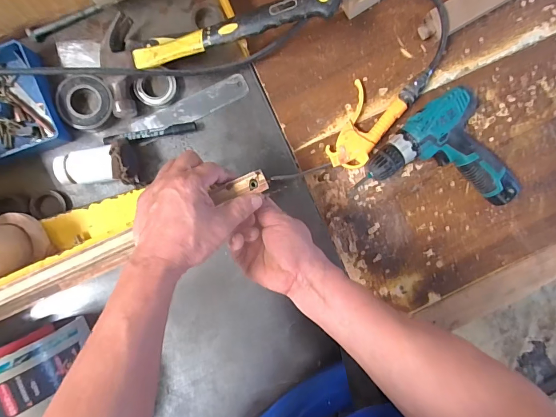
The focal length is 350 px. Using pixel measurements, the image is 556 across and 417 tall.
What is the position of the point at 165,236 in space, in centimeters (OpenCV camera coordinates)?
(-10.6, 2.7, 34.2)

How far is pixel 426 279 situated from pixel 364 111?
28.6cm

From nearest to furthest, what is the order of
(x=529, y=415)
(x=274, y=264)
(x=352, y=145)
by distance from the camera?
1. (x=529, y=415)
2. (x=274, y=264)
3. (x=352, y=145)

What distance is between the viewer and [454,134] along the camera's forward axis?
1.692 ft

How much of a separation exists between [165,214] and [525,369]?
1.836 m

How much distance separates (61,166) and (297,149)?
1.067 feet

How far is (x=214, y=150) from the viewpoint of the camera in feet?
1.762

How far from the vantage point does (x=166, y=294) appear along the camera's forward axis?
331mm

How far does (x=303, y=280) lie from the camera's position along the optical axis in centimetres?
39.8

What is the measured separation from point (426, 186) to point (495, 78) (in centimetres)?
21.2

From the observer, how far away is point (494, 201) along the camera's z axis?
21.11 inches

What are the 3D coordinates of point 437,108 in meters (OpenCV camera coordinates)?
(0.231, -0.146, 0.501)

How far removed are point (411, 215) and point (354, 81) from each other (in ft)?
0.750

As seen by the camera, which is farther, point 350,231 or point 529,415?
point 350,231

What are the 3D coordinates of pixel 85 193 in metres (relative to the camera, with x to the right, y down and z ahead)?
(-0.281, -0.022, 0.535)

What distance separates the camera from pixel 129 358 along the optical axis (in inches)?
11.17

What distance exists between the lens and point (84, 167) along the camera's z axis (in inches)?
19.77

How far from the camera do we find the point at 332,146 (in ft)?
1.759

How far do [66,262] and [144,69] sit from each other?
274 millimetres

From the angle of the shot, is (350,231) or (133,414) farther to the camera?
(350,231)

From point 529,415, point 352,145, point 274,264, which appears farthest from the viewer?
point 352,145

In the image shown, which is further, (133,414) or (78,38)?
(78,38)

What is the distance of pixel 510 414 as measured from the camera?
10.61 inches
